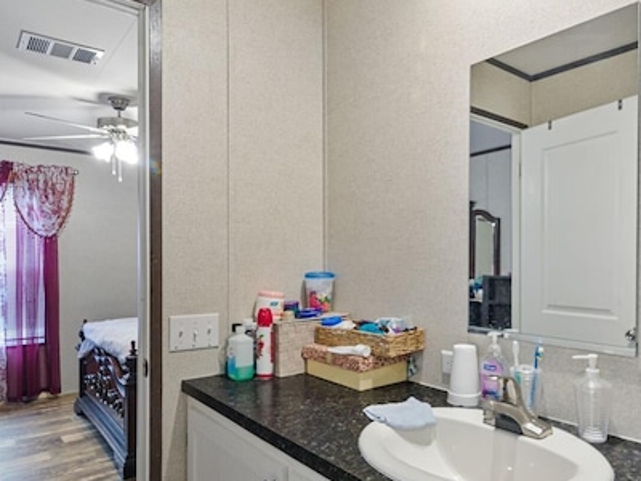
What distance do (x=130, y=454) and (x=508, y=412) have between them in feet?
8.70

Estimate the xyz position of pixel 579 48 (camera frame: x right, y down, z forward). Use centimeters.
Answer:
(64, -47, 115)

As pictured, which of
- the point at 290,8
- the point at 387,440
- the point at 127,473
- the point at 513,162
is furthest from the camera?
the point at 127,473

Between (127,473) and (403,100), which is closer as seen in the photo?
(403,100)

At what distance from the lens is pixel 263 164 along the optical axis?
1.80 m

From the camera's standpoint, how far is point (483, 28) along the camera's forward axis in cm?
136

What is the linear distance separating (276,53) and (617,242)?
1358 mm

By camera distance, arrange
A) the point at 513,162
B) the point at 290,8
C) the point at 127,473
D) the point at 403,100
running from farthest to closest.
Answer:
the point at 127,473 → the point at 290,8 → the point at 403,100 → the point at 513,162

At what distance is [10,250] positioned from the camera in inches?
176

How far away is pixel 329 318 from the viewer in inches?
67.8

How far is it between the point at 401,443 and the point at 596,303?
0.57 meters

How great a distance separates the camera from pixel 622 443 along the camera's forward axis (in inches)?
39.2

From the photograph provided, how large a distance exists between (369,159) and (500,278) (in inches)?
26.3

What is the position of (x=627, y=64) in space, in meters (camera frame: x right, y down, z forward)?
(0.70, -0.40, 1.06)

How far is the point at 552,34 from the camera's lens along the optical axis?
1.20 meters

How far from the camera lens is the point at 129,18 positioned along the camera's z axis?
2328mm

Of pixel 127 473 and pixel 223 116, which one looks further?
pixel 127 473

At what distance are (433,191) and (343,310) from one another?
613 mm

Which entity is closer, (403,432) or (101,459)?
(403,432)

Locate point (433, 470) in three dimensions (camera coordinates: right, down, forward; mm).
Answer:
(264, 532, 1092)

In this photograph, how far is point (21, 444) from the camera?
11.6 ft

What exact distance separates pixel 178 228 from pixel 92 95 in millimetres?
2259

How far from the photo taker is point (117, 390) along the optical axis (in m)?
3.26
